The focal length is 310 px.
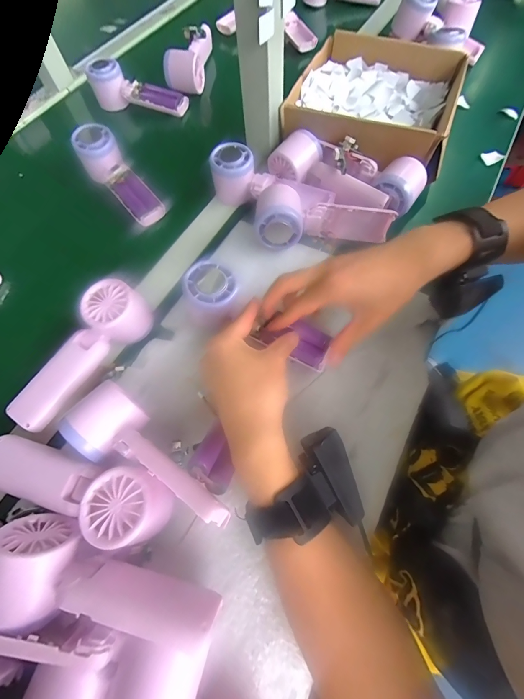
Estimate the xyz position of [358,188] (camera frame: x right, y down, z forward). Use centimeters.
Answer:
(11.9, -19.7, 38.1)

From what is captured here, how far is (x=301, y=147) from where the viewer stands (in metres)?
0.402

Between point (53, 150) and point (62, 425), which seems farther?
point (53, 150)

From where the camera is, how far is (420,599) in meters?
0.324

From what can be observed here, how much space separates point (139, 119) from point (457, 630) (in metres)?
0.827

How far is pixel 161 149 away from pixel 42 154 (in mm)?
223

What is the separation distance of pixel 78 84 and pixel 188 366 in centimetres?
61.4

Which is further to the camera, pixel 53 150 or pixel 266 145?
pixel 53 150

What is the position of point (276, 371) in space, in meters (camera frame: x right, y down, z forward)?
(0.012, 0.017, 0.247)

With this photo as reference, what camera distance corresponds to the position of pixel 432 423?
1.236 feet

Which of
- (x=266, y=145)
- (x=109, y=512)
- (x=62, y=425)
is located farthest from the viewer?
(x=266, y=145)

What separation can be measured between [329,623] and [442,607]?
0.202m

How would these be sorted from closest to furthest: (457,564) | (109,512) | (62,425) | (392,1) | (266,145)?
1. (109,512)
2. (62,425)
3. (457,564)
4. (266,145)
5. (392,1)

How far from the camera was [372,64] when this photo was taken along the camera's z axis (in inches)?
18.60

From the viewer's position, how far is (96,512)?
229mm

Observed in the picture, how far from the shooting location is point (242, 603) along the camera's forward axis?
0.244m

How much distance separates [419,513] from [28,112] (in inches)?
34.26

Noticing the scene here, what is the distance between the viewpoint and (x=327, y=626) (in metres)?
0.195

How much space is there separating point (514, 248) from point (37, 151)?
758 mm

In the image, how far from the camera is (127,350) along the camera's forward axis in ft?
1.112

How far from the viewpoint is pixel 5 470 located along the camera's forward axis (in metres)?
0.260

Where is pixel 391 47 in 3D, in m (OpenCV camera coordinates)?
(0.188, -0.440, 0.451)

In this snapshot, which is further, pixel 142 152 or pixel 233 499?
pixel 142 152
